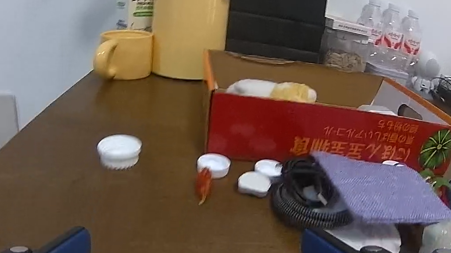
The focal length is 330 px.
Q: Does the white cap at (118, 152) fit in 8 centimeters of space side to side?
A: yes
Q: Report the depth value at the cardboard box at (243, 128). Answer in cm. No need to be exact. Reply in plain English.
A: Looks like 32 centimeters.
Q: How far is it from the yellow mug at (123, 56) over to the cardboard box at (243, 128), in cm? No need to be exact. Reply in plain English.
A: Roughly 31 centimeters in a straight line.
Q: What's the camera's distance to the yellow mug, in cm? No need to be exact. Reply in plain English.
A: Its depth is about 54 centimeters.
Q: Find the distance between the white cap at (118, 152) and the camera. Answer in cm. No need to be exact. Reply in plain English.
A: Roughly 30 centimeters from the viewpoint.
